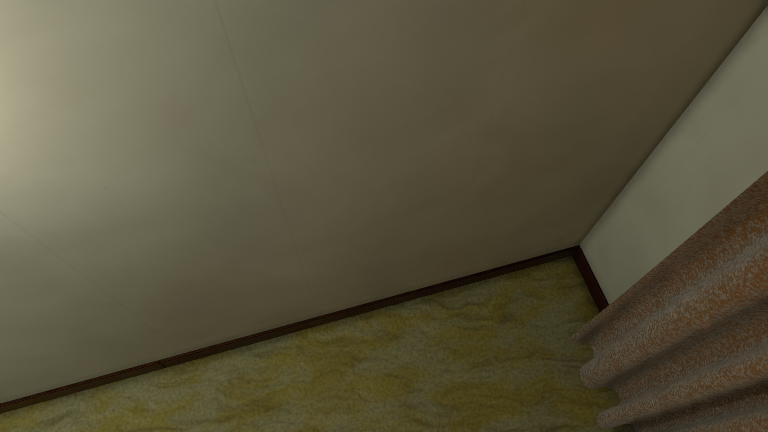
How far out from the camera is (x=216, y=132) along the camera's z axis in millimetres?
1070

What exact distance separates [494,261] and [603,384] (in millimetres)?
605

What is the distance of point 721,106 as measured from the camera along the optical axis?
4.660 ft

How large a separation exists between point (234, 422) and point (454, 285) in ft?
3.363

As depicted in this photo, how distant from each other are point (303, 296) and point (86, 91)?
1198 mm

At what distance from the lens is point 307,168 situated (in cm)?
126.7

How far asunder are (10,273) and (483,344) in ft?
5.407

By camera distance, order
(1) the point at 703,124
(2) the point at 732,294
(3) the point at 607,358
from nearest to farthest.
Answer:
(2) the point at 732,294 → (1) the point at 703,124 → (3) the point at 607,358

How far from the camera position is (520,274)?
2388 millimetres

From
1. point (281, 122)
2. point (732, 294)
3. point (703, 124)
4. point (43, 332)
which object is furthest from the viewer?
point (43, 332)

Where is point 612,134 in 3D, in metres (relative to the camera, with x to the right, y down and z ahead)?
(0.647, -0.231, 1.553)

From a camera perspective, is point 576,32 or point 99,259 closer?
point 576,32

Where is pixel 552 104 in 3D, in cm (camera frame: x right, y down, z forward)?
(40.8, -27.0, 132.7)

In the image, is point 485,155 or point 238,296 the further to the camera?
point 238,296

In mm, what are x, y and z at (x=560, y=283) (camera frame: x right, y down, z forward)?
(763, 292, 2371)

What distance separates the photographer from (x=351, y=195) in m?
1.434

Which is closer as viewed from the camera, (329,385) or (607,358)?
(607,358)

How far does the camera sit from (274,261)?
1.648 m

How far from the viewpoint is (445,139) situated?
132.7cm

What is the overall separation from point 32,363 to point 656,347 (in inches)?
77.21

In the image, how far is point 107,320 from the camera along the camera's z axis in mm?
1676

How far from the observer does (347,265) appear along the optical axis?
1835 mm

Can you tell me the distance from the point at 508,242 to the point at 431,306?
45.6cm
